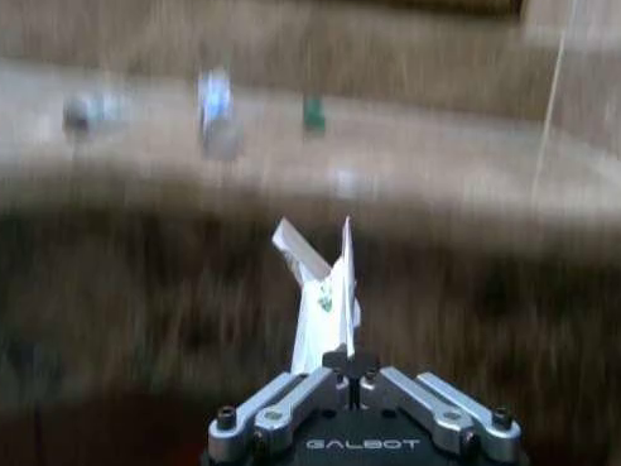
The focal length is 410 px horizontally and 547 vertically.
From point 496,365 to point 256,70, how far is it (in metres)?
0.526

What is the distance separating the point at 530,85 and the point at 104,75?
752 millimetres

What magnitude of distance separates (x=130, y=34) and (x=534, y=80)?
27.67 inches

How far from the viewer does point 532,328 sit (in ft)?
1.311

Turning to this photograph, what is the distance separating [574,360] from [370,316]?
0.700ft

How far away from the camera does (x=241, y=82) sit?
731 millimetres

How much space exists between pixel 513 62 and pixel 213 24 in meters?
0.514

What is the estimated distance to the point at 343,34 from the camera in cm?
69.6

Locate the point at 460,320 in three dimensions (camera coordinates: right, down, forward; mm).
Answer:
(146, 64, 395)

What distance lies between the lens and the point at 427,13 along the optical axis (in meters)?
0.674

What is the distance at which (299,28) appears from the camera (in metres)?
0.700

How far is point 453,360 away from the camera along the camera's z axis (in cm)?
41.0

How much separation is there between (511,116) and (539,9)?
0.446ft

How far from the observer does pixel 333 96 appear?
72.2 centimetres

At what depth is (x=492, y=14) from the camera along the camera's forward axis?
66.4cm

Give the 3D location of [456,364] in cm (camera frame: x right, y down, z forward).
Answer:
(14.8, 10.0, 41.2)

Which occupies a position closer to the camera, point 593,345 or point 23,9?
point 593,345

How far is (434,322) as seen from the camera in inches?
15.67

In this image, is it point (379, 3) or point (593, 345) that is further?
point (379, 3)

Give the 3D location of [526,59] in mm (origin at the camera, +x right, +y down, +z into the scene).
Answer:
(368, -220, 678)
